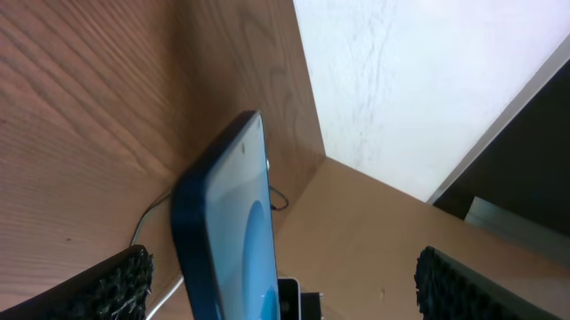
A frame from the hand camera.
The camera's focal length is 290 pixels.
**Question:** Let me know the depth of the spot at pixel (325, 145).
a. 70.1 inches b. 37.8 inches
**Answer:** b

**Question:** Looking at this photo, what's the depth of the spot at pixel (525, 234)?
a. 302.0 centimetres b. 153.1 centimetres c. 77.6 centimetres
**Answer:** c

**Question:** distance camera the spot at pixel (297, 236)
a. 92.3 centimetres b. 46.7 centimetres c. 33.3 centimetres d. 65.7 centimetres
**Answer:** a

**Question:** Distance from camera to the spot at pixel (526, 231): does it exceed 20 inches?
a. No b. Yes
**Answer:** b

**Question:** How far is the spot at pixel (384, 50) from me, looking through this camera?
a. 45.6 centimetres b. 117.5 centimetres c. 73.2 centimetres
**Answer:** a

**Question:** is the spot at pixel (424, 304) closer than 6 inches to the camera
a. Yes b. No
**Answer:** a

